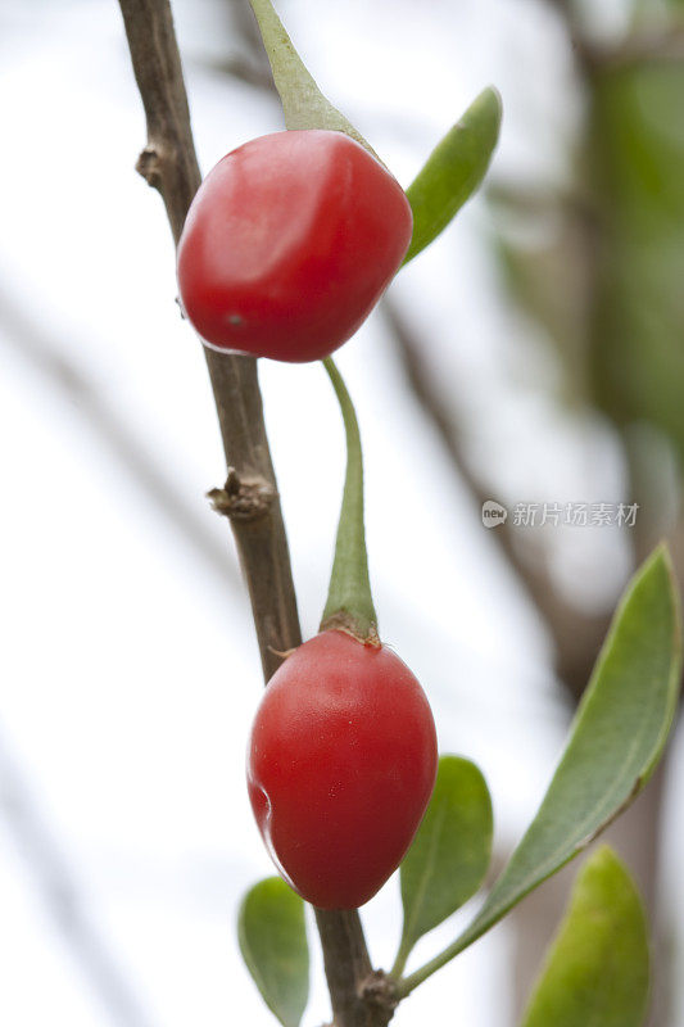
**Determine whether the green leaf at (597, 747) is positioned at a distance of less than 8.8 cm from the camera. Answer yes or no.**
no

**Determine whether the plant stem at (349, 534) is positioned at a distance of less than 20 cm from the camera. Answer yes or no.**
yes

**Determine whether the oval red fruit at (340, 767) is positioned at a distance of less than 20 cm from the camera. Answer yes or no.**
yes

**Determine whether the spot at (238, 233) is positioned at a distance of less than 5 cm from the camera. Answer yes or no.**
no

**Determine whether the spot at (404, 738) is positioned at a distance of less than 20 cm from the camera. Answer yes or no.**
yes

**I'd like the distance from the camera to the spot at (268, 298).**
about 92 mm

